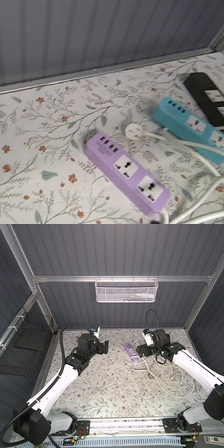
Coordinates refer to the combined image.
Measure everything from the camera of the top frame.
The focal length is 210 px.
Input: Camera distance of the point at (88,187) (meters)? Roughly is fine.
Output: Its depth is about 0.40m.
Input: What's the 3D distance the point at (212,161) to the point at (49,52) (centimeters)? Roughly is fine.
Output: 42cm
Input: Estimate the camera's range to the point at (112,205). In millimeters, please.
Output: 400mm.
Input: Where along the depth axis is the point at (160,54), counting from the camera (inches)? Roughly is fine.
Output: The depth is 30in.
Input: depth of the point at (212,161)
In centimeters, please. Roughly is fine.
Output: 53cm or so.
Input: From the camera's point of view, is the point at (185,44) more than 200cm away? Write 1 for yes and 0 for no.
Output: 0
